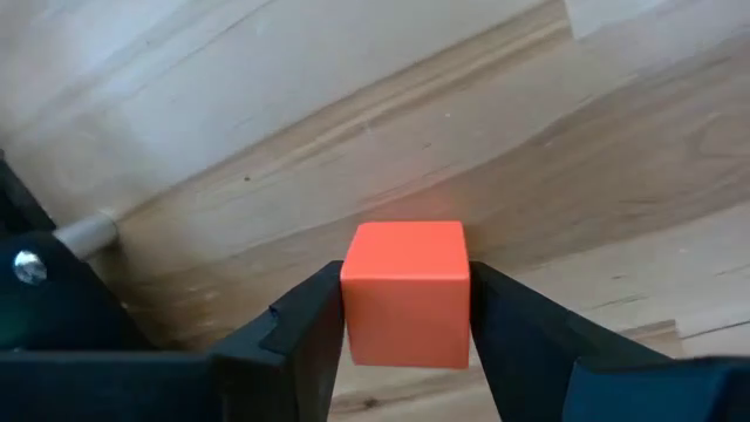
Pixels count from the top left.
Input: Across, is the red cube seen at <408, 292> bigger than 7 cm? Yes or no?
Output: No.
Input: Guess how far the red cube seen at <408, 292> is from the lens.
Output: Approximately 8.9 cm.
